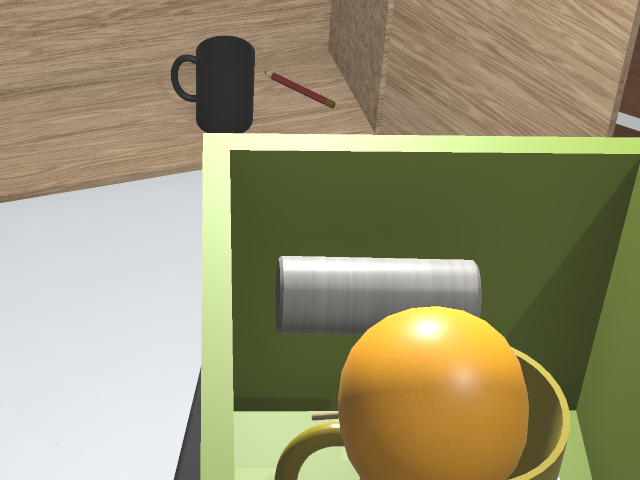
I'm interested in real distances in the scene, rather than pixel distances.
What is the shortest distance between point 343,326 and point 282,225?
0.207 feet

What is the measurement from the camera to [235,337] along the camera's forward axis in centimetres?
70.9

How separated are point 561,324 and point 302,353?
0.408ft

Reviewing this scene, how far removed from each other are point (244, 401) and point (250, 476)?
42 millimetres

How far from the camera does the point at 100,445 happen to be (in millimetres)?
1665

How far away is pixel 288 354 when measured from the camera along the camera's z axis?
71.9 cm

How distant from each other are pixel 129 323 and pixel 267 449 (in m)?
1.10

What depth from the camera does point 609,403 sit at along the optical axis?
695mm

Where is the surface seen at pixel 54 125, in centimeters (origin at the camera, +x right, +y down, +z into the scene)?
(-36.4, -15.7, 205.7)

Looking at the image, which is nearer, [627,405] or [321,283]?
[321,283]

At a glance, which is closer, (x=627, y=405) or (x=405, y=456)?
(x=405, y=456)

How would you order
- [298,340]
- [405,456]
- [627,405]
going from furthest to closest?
[298,340] > [627,405] > [405,456]

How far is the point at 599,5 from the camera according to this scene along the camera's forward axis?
5.483 feet

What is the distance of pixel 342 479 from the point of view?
71.7 cm

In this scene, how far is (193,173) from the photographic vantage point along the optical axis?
6.622 ft

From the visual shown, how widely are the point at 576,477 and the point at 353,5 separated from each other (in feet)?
4.66

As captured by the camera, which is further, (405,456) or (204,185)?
(204,185)

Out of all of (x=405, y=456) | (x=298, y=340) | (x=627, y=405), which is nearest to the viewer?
(x=405, y=456)

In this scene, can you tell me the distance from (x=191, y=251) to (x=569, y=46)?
0.54 metres

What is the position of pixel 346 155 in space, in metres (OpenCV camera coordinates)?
(0.011, -0.036, 0.637)

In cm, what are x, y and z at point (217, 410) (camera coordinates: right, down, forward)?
(-3.6, 6.0, 52.5)

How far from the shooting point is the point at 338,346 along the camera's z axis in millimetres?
717

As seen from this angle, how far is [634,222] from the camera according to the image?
0.66 metres
